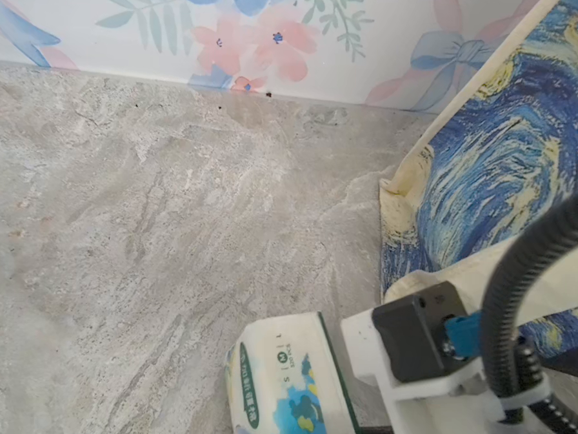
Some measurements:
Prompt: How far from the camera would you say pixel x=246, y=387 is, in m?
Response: 0.257

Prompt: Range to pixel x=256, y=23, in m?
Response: 0.478

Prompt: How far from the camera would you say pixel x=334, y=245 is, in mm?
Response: 432

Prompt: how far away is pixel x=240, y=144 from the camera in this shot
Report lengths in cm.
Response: 46.9

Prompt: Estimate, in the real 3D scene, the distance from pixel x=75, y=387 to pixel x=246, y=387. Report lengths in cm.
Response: 13.8

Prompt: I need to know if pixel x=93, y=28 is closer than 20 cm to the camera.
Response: no

